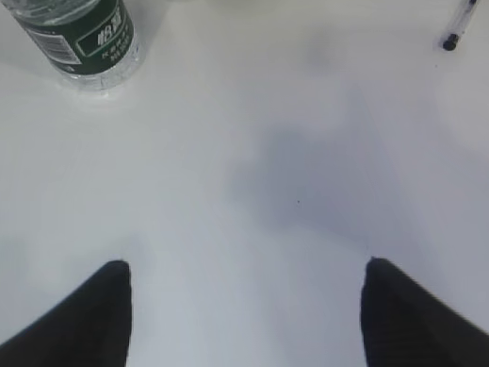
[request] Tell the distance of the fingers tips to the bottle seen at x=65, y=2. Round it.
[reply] My estimate: 18 centimetres.
